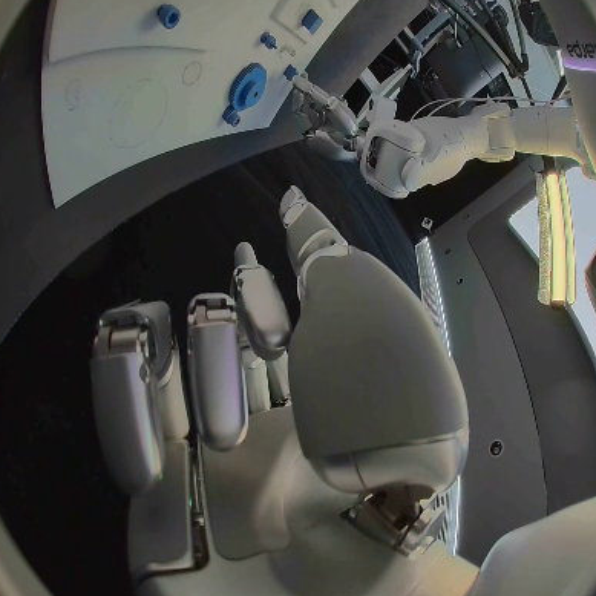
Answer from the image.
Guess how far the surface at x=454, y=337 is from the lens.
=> Measured from the camera, the surface at x=454, y=337 is 1390mm away.
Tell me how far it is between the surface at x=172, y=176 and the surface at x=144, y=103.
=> The distance from the surface at x=172, y=176 to the surface at x=144, y=103 is 141mm.
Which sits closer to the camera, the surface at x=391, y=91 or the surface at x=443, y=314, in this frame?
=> In the depth comparison of the surface at x=391, y=91 and the surface at x=443, y=314, the closer one is the surface at x=391, y=91.
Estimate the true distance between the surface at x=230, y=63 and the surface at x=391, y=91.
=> The segment joining the surface at x=230, y=63 and the surface at x=391, y=91 has a length of 1653mm.
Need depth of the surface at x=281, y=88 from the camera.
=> The surface at x=281, y=88 has a depth from the camera of 293mm.
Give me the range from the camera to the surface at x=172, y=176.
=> From where the picture was taken, the surface at x=172, y=176 is about 254mm away.
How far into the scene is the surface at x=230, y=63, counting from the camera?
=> The camera sees the surface at x=230, y=63 at a depth of 167mm.
